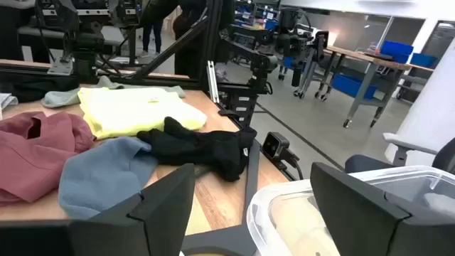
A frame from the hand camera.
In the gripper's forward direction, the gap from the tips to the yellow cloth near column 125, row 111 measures 36.9 centimetres.
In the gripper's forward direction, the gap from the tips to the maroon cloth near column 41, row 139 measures 20.4 centimetres.
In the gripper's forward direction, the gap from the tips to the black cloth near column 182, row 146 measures 26.7 centimetres.
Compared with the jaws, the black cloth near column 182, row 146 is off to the left.
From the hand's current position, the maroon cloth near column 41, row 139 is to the left.
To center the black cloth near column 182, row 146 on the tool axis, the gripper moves 9.2 centimetres to the left and 10.5 centimetres down.
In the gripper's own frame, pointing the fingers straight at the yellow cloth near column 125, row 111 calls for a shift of 23.0 centimetres to the left and 7.1 centimetres down.
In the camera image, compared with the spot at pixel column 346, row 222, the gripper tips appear higher.
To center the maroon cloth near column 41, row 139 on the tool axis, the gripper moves 27.9 centimetres to the left and 6.7 centimetres down.
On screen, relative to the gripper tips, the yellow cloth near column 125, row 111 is higher.
